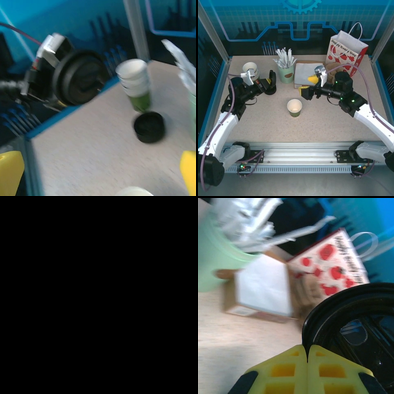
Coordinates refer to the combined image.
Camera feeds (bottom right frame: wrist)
Quick one: depth of point (310, 210), in centimetres?
Answer:
55.1 cm.
Quick one: depth of point (259, 277), in centimetres?
Answer:
47.2 cm.
Quick one: depth of the black lid @ (370, 336), in centimetres?
Answer:
8.8 cm.
Quick one: depth of point (237, 217), in centimetres?
Answer:
20.5 cm.
